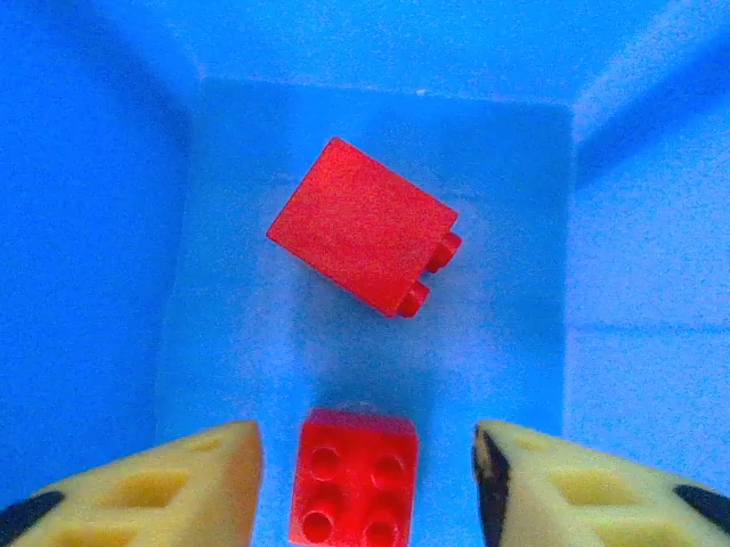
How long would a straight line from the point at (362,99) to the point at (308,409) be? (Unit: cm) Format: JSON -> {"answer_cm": 10.2}
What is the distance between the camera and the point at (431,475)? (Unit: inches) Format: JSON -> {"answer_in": 5.4}
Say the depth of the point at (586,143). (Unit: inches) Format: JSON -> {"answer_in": 5.5}
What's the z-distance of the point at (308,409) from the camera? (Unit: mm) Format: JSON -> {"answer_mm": 140}
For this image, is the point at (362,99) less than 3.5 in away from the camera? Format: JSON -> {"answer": false}
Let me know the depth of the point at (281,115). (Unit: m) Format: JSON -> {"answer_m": 0.148}
